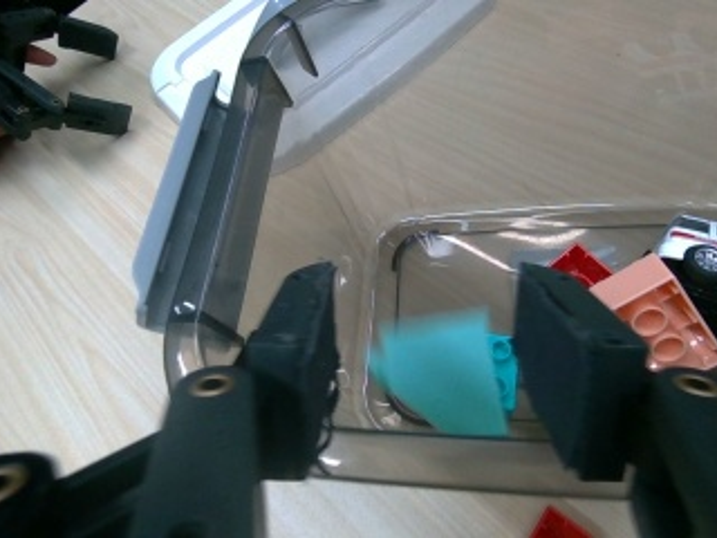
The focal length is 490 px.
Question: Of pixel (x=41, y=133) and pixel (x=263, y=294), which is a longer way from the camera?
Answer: Pixel (x=41, y=133) is the more distant one.

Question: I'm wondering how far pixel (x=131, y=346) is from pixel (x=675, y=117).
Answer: About 13.3 in, straight-line.

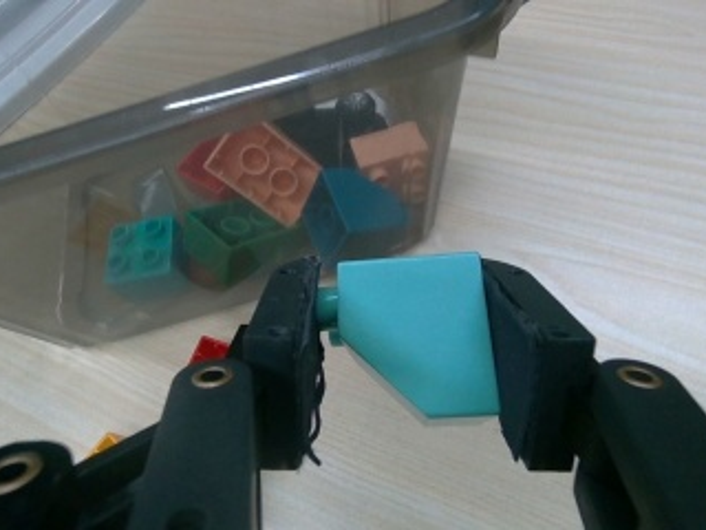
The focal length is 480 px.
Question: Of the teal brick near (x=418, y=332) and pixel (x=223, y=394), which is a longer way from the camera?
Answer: The teal brick near (x=418, y=332) is the more distant one.

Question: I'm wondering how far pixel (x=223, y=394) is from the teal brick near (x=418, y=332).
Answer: About 1.6 in, straight-line.

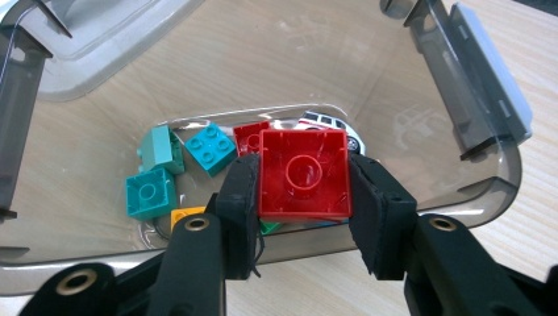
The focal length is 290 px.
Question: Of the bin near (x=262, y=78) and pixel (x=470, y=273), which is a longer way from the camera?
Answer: The bin near (x=262, y=78) is the more distant one.

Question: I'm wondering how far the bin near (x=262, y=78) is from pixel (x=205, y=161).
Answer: About 4.5 in, straight-line.

